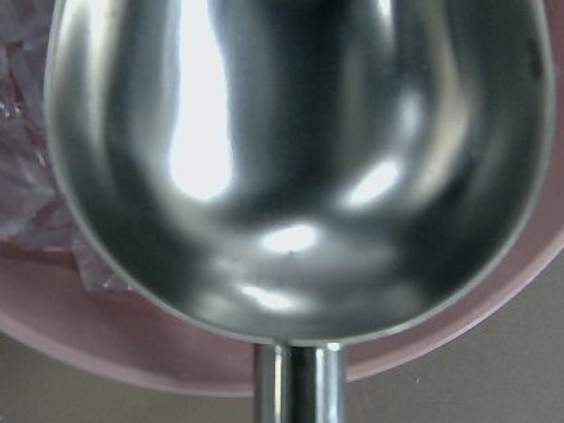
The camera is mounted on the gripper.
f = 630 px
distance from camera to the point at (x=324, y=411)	11.2 cm
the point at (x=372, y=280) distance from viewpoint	12.6 cm
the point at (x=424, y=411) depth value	26.0 cm
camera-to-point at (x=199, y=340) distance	15.7 cm
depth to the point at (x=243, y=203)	13.2 cm
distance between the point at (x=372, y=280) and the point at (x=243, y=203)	3.1 cm
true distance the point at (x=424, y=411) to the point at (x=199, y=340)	13.9 cm
